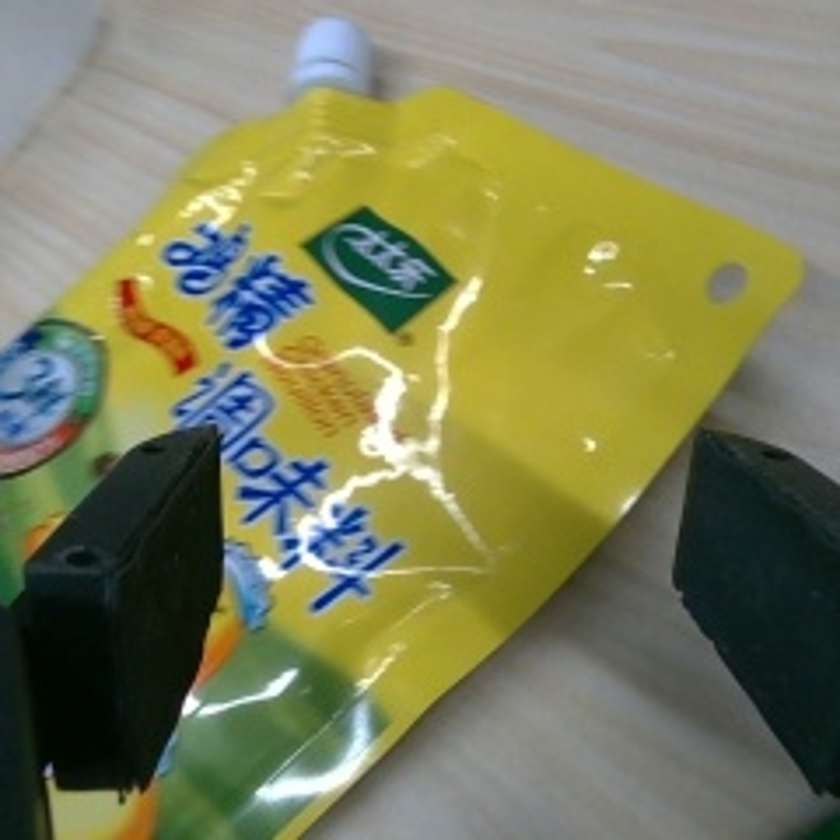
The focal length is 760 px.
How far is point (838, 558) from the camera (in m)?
0.070
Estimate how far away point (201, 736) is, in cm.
13.6
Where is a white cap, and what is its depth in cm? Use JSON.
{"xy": [334, 54], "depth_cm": 19.1}
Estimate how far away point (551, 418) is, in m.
0.140
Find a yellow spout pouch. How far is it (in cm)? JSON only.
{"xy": [453, 320], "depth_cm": 15.6}
